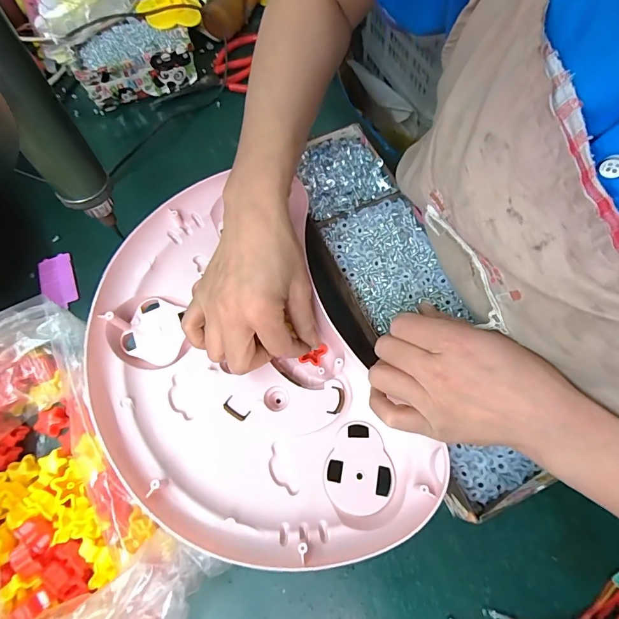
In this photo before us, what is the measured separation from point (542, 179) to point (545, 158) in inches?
0.41

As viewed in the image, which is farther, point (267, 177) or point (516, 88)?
point (267, 177)

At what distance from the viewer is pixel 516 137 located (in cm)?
18.6

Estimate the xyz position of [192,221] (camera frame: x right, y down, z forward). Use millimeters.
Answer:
(-116, -87, 373)

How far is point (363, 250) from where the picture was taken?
36.3 cm

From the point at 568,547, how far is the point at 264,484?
9.87 inches

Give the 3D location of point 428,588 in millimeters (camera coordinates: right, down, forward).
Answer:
(94, 219, 298)

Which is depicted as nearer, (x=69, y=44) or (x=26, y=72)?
(x=26, y=72)

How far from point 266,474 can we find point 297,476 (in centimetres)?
2.5

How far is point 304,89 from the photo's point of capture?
0.303m

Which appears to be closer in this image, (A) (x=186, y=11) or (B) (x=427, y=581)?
(B) (x=427, y=581)

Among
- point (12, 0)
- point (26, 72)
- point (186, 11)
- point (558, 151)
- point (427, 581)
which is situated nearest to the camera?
point (558, 151)

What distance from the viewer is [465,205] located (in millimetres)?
224

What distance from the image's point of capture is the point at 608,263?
0.171m

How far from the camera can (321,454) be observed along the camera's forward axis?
11.83 inches

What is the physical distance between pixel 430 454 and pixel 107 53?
1.895 ft

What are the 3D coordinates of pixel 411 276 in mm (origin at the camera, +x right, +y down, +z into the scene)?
(95, -31, 355)

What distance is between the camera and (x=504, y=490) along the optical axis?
0.302 m

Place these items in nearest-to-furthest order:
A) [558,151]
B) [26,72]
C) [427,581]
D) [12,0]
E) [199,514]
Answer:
[558,151]
[26,72]
[199,514]
[427,581]
[12,0]

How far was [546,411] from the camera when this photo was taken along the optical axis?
24.0cm

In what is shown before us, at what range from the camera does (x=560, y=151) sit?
170mm

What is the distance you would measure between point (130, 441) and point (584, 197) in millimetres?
329

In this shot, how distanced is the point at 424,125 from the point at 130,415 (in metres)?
0.989
